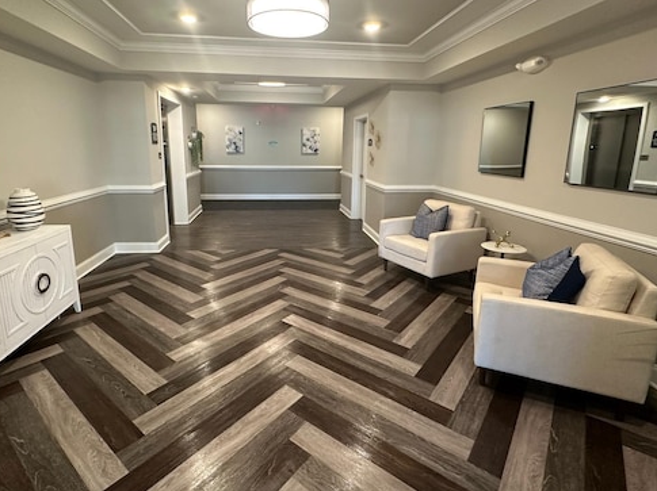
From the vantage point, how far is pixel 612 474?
173 centimetres

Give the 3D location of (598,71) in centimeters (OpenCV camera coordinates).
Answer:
(198, -130, 250)

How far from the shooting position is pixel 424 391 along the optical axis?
2.20 m

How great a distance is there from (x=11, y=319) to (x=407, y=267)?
10.8ft

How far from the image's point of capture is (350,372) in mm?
2325

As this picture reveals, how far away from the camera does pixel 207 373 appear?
224cm

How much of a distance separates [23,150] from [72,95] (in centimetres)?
102

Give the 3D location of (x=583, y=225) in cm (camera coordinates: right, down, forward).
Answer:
(195, -18, 272)

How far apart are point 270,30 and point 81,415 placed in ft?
8.34

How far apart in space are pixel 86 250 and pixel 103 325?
1545mm

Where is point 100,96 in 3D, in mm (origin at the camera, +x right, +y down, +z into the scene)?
(-2826, -1856, 3882)

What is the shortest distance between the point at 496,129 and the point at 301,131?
19.0ft

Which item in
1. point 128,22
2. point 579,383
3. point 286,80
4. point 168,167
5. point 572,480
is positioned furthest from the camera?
point 168,167

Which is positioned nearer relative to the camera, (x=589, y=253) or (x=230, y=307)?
(x=589, y=253)

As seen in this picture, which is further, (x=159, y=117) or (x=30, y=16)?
(x=159, y=117)

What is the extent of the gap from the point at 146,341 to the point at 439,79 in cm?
422

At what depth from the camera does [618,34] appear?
233cm

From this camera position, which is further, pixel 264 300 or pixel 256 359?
pixel 264 300

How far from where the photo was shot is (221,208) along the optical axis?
7671mm

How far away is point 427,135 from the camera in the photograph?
15.3 ft

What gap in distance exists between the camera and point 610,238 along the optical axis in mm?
2515

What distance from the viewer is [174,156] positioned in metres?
5.72

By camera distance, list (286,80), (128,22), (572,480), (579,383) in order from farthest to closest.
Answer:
(286,80) → (128,22) → (579,383) → (572,480)
